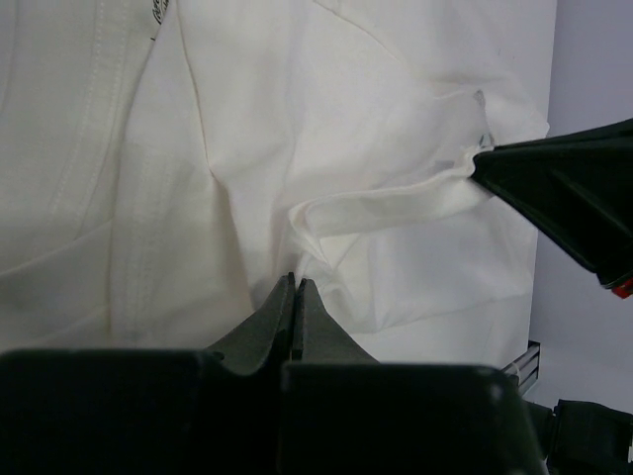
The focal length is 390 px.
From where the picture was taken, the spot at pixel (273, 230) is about 7.0 in away.
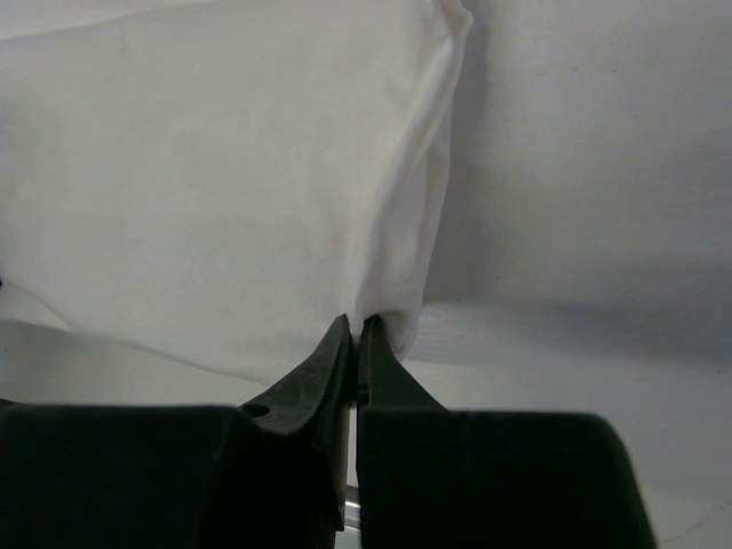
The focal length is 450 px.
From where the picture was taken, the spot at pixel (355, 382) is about 3.6 in away.
